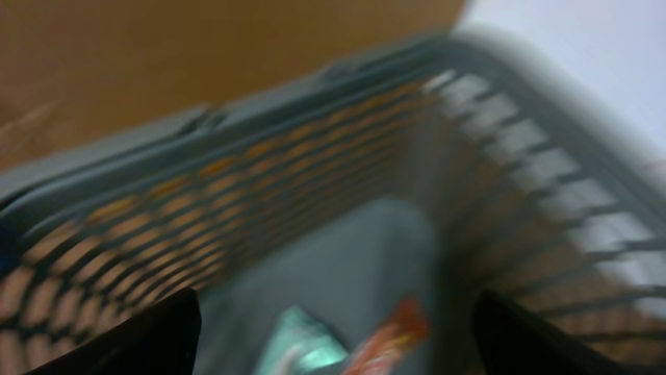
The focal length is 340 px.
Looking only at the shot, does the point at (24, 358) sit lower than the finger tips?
Yes

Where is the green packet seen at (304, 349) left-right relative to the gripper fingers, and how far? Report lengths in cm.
Left 3.6 cm

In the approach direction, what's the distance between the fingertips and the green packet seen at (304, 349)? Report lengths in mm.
About 194 mm

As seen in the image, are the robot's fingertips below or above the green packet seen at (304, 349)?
Above

